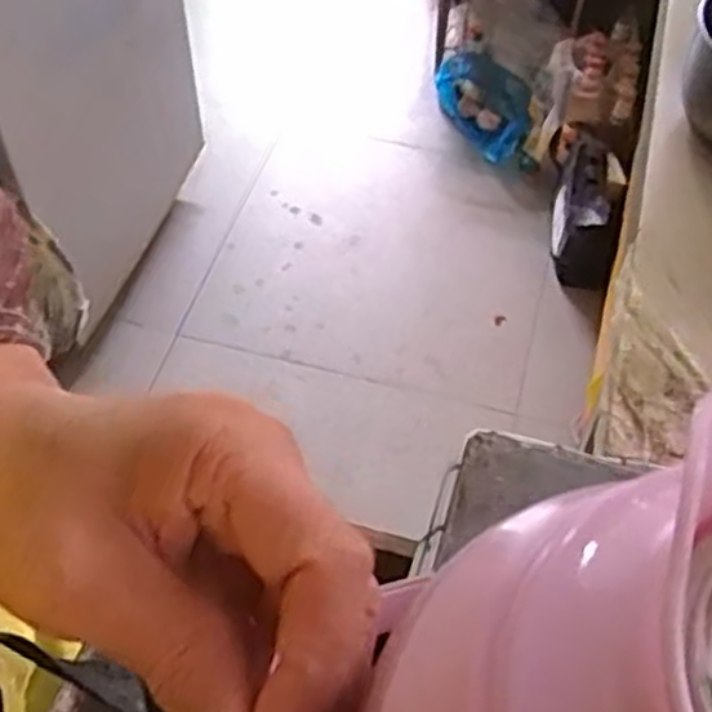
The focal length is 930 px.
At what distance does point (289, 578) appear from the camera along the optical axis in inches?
7.89

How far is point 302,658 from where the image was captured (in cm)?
19.6

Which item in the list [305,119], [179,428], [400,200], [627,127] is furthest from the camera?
[305,119]

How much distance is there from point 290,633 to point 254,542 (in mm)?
21

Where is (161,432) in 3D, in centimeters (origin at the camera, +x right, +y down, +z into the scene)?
(-4.5, 1.8, 21.8)

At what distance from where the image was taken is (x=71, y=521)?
0.21 meters

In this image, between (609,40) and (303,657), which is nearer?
(303,657)

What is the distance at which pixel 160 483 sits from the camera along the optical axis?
216mm

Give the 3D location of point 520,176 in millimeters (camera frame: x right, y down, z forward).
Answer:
(348, -380, 1932)

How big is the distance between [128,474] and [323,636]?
0.196 feet

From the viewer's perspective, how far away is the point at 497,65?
2101 mm

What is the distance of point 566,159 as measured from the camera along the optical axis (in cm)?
183.6

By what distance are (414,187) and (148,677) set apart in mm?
1890

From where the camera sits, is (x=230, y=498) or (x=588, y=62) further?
(x=588, y=62)

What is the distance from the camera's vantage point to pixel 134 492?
0.22 metres

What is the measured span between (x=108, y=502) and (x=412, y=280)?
1611 mm

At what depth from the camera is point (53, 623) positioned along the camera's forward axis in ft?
0.72

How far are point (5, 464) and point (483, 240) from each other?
177.5cm

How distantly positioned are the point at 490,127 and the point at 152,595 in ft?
6.30

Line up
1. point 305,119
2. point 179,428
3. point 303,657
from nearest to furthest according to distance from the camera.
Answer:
1. point 303,657
2. point 179,428
3. point 305,119

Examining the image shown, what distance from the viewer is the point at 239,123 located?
7.899 feet

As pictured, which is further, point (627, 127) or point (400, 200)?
point (400, 200)

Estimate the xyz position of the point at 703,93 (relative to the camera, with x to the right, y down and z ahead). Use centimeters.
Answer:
(27.7, -21.0, 72.0)
